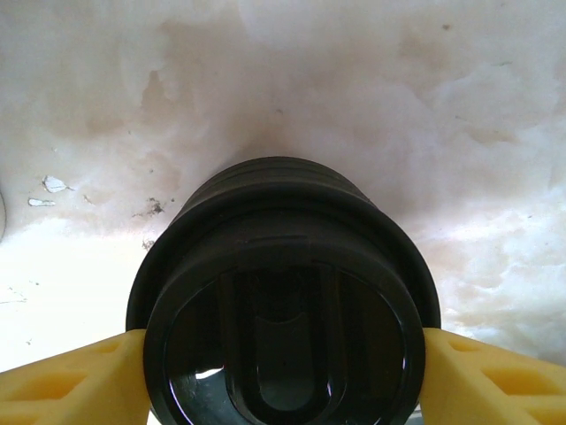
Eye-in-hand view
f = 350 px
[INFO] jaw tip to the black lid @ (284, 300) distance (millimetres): 20
